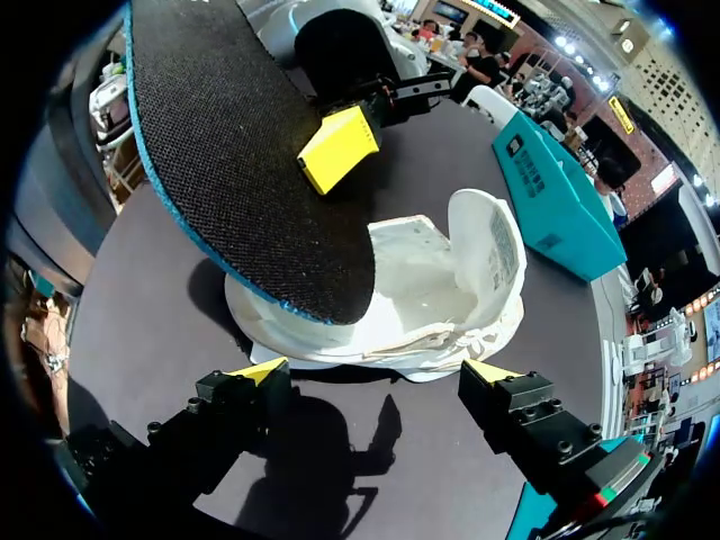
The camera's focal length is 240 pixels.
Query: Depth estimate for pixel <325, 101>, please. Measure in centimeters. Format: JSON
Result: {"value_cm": 13.9}
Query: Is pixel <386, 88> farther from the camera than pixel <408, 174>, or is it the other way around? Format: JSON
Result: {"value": "pixel <408, 174>"}
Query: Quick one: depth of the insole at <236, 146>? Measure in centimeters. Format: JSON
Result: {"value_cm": 5.3}
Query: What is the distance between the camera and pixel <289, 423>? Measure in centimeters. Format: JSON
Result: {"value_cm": 16.9}
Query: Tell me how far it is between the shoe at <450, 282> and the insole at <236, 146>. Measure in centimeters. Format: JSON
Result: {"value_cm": 16.5}
